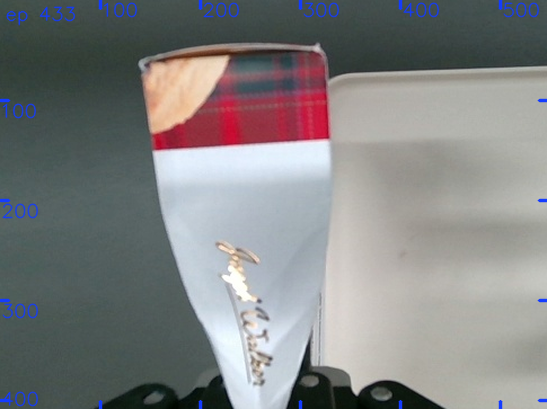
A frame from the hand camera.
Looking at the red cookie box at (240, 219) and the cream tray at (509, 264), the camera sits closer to the red cookie box.
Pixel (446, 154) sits 30.4cm from the camera.
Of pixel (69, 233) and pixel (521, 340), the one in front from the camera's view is pixel (521, 340).
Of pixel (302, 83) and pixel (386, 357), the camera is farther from pixel (386, 357).
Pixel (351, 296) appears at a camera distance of 31.9cm.
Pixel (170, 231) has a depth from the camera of 10.2cm.
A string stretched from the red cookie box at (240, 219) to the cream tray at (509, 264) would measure 27.1cm.
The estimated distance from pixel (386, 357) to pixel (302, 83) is 27.3cm.
